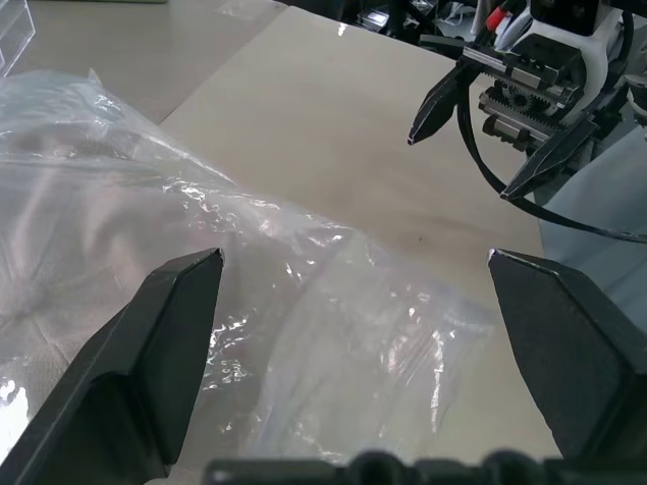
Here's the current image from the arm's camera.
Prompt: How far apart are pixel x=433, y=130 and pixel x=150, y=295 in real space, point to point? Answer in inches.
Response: 8.5 inches

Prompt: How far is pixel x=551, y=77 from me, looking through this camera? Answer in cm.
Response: 21.4 centimetres

